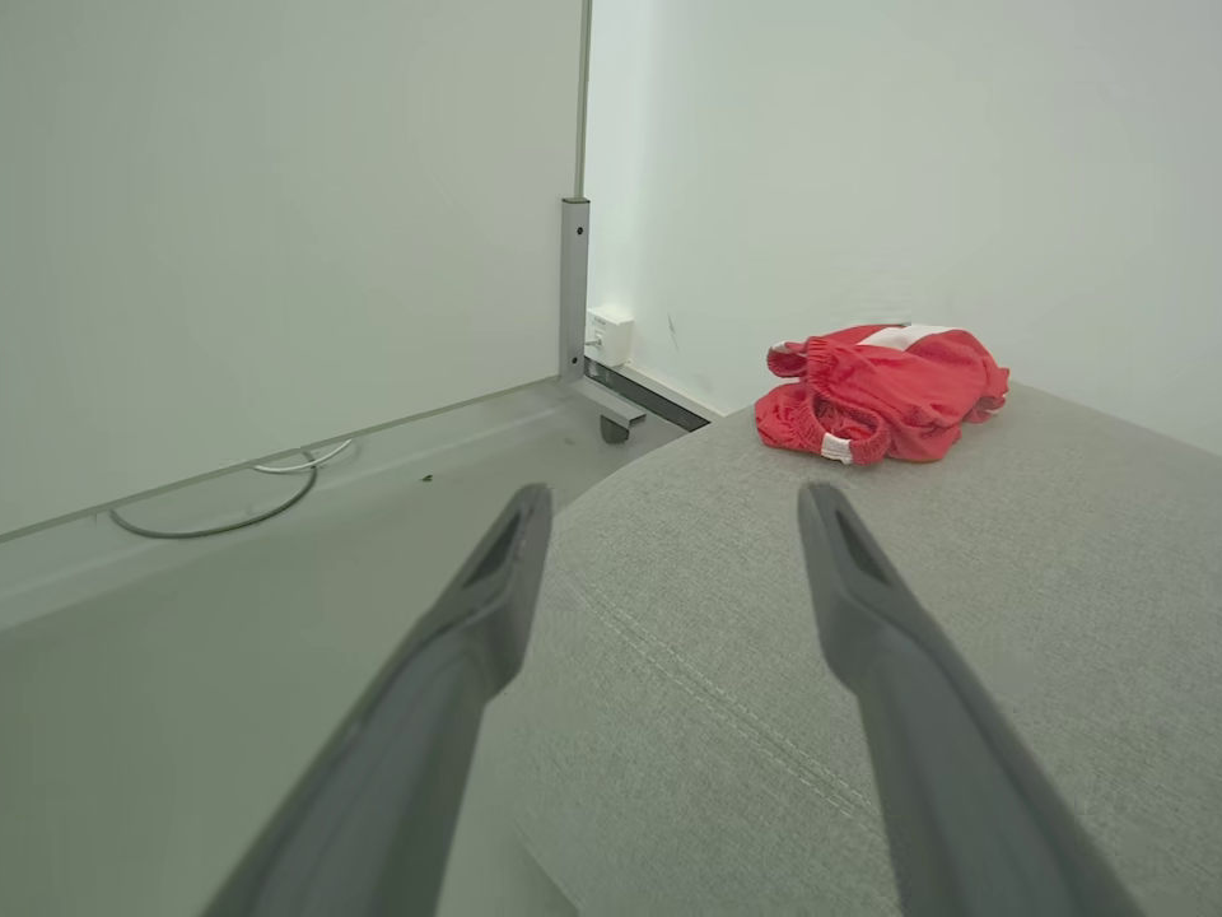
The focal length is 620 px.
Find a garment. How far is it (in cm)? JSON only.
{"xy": [839, 418], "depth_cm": 40.2}
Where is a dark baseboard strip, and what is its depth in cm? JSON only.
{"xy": [601, 373], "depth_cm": 118.6}
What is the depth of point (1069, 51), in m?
0.605
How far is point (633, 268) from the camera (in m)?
1.088
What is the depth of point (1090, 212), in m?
0.637
